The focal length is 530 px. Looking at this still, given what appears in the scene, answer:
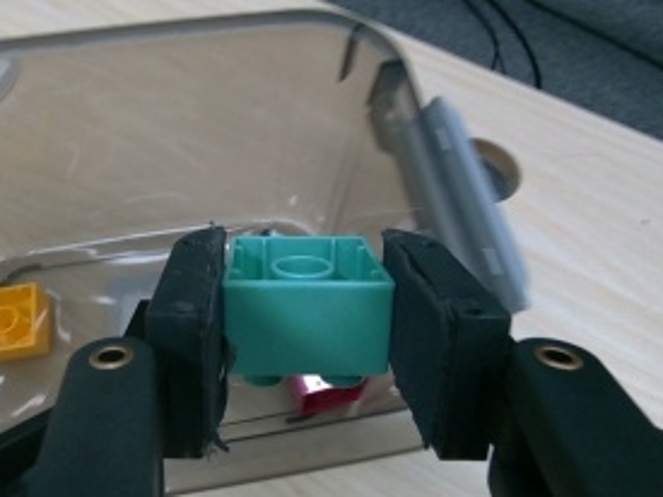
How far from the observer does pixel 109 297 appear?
272 millimetres

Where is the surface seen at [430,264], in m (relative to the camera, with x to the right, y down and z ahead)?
(0.016, 0.002, 0.088)

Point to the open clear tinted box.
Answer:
(114, 129)

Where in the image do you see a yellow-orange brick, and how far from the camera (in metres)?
(8,319), 0.241 metres

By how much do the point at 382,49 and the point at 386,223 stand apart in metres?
0.066

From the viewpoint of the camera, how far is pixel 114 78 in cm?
20.5

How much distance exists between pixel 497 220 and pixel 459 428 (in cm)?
12.2

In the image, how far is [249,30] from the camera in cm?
19.9

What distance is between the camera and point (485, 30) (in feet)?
4.404

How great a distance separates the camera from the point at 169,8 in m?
0.384

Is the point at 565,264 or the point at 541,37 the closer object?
the point at 565,264

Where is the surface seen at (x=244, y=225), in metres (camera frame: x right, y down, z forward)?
(-0.051, -0.013, 0.303)

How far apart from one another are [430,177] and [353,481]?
150 mm

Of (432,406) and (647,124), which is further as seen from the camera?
(647,124)

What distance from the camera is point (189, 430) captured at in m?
0.074

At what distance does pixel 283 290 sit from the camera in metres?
0.089

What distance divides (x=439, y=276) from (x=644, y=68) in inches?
58.97

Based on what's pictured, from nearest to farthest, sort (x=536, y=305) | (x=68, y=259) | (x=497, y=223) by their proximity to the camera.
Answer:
(x=497, y=223) → (x=68, y=259) → (x=536, y=305)

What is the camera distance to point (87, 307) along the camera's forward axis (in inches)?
10.54

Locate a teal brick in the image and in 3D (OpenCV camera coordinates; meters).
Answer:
[304,324], at (-0.005, 0.013, 0.090)
